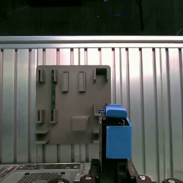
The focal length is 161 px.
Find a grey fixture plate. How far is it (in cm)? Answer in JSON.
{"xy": [74, 104], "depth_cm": 44.2}
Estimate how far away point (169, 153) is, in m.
0.456
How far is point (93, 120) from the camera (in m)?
0.443
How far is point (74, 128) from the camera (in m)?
0.305
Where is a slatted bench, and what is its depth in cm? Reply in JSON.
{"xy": [175, 120], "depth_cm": 46.1}
